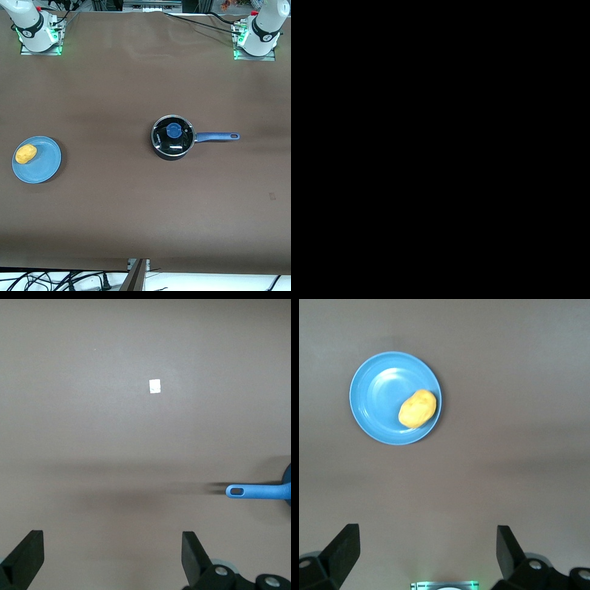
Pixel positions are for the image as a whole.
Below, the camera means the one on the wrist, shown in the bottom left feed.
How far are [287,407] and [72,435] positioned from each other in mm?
511

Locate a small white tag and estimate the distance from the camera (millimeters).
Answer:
(154, 386), 545 millimeters

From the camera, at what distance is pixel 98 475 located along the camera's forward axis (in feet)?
1.84

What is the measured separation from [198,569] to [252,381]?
537 millimetres

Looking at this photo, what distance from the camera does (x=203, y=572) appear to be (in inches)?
4.43

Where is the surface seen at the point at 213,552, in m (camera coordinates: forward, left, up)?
(0.605, -0.171, -0.274)

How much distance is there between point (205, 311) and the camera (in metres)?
0.54

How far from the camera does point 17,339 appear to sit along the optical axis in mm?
509

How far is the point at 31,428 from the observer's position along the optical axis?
0.53 metres

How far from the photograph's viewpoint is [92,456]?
0.55m

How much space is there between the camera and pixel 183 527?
0.59 meters

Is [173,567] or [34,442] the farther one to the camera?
[173,567]

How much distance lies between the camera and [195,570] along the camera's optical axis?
0.396 feet

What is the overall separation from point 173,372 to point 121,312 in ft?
0.57

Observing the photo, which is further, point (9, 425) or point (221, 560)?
point (221, 560)

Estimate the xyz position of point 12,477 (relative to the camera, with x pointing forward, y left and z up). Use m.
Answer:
(0.545, 0.323, -0.080)

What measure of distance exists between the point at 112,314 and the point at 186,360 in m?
0.20

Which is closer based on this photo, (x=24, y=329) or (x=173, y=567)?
(x=24, y=329)
